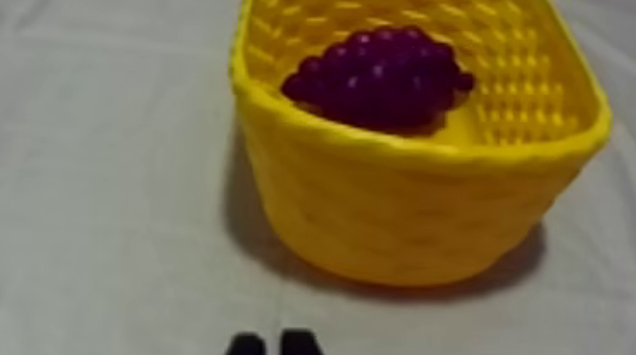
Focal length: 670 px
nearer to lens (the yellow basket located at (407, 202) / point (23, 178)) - The yellow basket located at (407, 202).
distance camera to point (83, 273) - 31.1cm.
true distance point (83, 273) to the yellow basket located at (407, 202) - 16.0cm.
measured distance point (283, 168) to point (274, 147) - 1.1cm.
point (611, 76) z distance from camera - 51.9cm.
